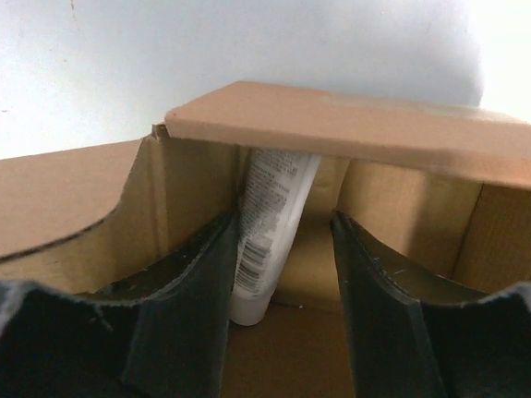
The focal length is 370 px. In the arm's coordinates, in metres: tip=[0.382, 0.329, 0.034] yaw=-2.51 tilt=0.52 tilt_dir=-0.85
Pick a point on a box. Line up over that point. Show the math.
Box: pixel (470, 190)
Where the gripper would land: (288, 218)
Gap right in the picture ~ 0.078 m
Gap up in the picture ~ 0.006 m
Picture right, in the arm's axes = (cos(yaw), sin(yaw)) = (cos(-2.51), sin(-2.51)) = (-0.807, -0.590)
Picture up, in the arm's axes = (-sin(yaw), cos(yaw)) = (0.590, -0.807)
Move = gap right * picture right + gap up * picture up = 0.078 * (-0.807, -0.590) + 0.006 * (0.590, -0.807) = (-0.059, -0.051) m
Goal = tip + move = (0.382, 0.329) + (-0.059, -0.051) = (0.323, 0.278) m
Length of the move = sqrt((-0.059)**2 + (-0.051)**2) = 0.078 m
Lined up already (within 0.02 m)? 0.078 >= 0.02, so no
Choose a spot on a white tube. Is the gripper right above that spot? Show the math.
White tube: pixel (281, 175)
Where the gripper would land: (288, 218)
Gap right in the picture ~ 0.000 m
Gap up in the picture ~ 0.025 m
Picture right, in the arm's axes = (cos(yaw), sin(yaw)) = (cos(-2.51), sin(-2.51)) = (-0.807, -0.590)
Picture up, in the arm's axes = (-sin(yaw), cos(yaw)) = (0.590, -0.807)
Move = gap right * picture right + gap up * picture up = 0.000 * (-0.807, -0.590) + 0.025 * (0.590, -0.807) = (0.015, -0.020) m
Goal = tip + move = (0.382, 0.329) + (0.015, -0.020) = (0.397, 0.309) m
Length of the move = sqrt(0.015**2 + (-0.020)**2) = 0.025 m
Lined up (within 0.02 m)? 0.025 >= 0.02, so no
